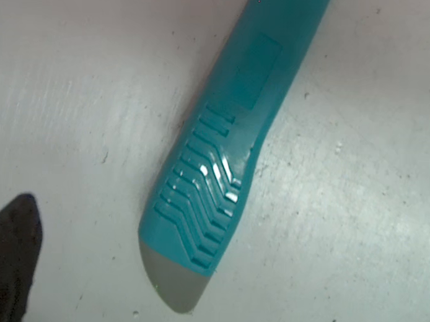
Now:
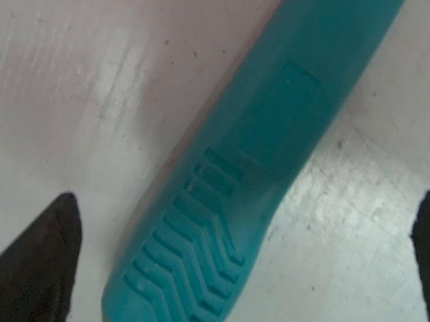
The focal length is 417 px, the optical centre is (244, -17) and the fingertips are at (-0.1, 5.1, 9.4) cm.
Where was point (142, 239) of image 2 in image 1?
[165, 174]
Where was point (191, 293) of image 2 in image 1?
[205, 215]
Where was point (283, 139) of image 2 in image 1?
[261, 91]
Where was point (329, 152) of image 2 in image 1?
[298, 103]
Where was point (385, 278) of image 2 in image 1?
[351, 198]
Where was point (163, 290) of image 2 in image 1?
[183, 213]
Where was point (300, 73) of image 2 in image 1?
[269, 41]
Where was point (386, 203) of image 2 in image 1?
[345, 138]
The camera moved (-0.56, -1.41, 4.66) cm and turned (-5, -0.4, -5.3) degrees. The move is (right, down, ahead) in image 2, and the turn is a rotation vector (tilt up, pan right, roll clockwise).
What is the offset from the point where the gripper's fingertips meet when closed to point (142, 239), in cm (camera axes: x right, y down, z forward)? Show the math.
In image 1: (165, 174)
Lens distortion: small
Without the rotation = (165, 174) rotated by (5, 0.4, 5.3) degrees = (156, 124)
Disparity in y = 124 - 239 = -115 px
Pixels from centre = 124 - (-17) = 141 px
Depth = (focal length × move down - pixels from centre × move ahead) / disparity = (417 × (-1.41) - 141 × 4.66) / (-115) = (-587.97 - 657.06) / (-115) = -1245.03 / (-115) = 10.8 cm
Right of the camera ≈ -2.7 cm
Down from the camera ≈ 6.2 cm
From the fingertips = (right, down, depth) - fingertips = (-2.7, 6.2, 10.8) - (-0.1, 5.1, 9.4) = (-2.6, 1.1, 1.4) cm
Would the fingertips close on that exact spot? maybe
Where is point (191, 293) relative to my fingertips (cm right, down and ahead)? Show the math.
In image 1: (205, 215)
Lens distortion: small
Without the rotation = (205, 215) rotated by (5, 0.4, 5.3) degrees = (191, 165)
Disparity in y = 165 - 293 = -128 px
Pixels from centre = 165 - (-17) = 182 px
Depth = (focal length × move down - pixels from centre × move ahead) / disparity = (417 × (-1.41) - 182 × 4.66) / (-128) = (-587.97 - 848.12) / (-128) = -1436.09 / (-128) = 11.2 cm
Right of the camera ≈ -1.4 cm
Down from the camera ≈ 7.8 cm
From the fingertips = (right, down, depth) - fingertips = (-1.4, 7.8, 11.2) - (-0.1, 5.1, 9.4) = (-1.3, 2.7, 1.8) cm
Would the fingertips close on that exact spot? no
